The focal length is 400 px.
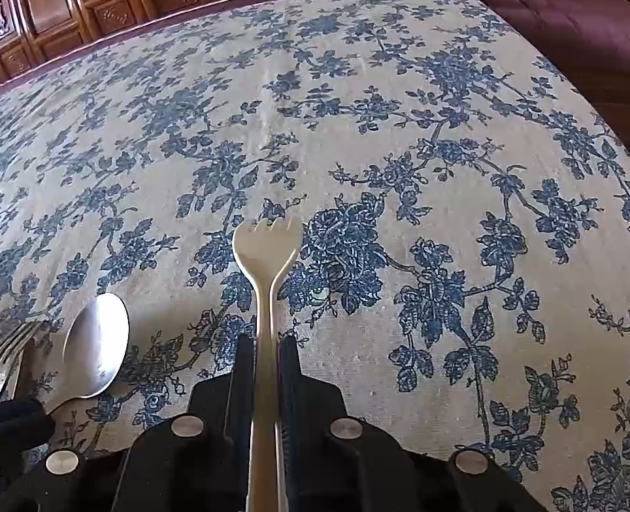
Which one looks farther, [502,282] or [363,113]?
[363,113]

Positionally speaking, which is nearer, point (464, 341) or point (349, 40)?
point (464, 341)

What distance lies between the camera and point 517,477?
4.38 inches

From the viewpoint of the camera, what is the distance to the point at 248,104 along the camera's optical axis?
288 mm

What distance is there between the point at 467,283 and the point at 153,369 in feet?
0.458

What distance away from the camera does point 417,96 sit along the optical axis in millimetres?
261

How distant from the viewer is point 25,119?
15.65 inches

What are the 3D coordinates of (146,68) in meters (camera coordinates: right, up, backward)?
(-0.187, 0.215, -0.393)

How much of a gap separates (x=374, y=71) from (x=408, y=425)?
0.850 ft

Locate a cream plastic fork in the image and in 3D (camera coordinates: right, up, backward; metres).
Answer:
[266,267], at (-0.016, -0.004, -0.133)

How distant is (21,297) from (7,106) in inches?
18.79

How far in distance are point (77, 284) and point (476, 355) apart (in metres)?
0.204

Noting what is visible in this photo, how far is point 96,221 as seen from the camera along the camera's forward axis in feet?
0.757

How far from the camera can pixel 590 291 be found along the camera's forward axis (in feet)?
0.491

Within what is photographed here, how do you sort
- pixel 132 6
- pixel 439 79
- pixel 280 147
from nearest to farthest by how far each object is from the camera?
pixel 280 147
pixel 439 79
pixel 132 6

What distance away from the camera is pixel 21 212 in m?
0.259

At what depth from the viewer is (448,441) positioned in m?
0.125

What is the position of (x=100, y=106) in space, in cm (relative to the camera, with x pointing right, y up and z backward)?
(-21.8, 15.6, -35.3)
